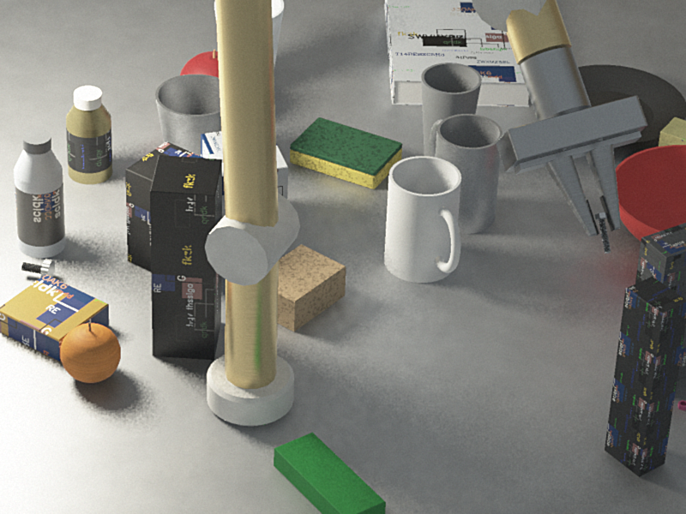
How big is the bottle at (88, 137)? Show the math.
Real size: about 11.1 cm
Edges: (87, 86), (90, 183)
Size in the image = sqrt((90 - 87)^2 + (183 - 86)^2) = 97 px
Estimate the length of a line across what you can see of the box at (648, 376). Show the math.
Real size: about 5.9 cm
Edges: (615, 372), (677, 380)
Size in the image = sqrt((677 - 615)^2 + (380 - 372)^2) = 63 px
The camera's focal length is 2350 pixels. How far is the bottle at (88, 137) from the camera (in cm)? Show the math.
Depth = focal length * real size / size in the image = 2350 * 11.1 / 97 = 268.9 cm
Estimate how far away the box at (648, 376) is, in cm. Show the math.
Depth = focal length * real size / size in the image = 2350 * 5.9 / 63 = 220.1 cm
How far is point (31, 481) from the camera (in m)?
2.215
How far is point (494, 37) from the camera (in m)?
2.852
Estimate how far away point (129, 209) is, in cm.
246.4
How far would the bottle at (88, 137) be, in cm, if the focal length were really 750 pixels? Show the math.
Depth = focal length * real size / size in the image = 750 * 11.1 / 97 = 85.8 cm
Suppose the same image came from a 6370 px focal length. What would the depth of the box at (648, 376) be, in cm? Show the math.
Depth = focal length * real size / size in the image = 6370 * 5.9 / 63 = 596.6 cm
